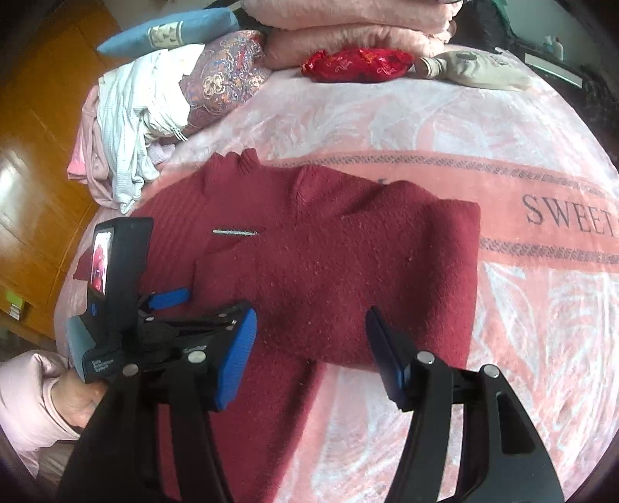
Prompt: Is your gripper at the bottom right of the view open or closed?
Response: It is open.

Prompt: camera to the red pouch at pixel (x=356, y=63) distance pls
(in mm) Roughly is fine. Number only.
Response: 405

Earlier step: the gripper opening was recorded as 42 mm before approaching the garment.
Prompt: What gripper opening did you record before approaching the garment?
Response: The recorded gripper opening was 42 mm.

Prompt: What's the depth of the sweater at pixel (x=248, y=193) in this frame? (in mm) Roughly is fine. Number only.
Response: 303

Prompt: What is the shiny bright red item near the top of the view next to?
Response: It is next to a beige cloth-like item, just below the stacked pink bedding.

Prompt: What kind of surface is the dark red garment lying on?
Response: It is lying on a bed covered with a pink and white patterned sheet.

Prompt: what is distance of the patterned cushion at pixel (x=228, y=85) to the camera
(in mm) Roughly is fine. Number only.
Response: 410

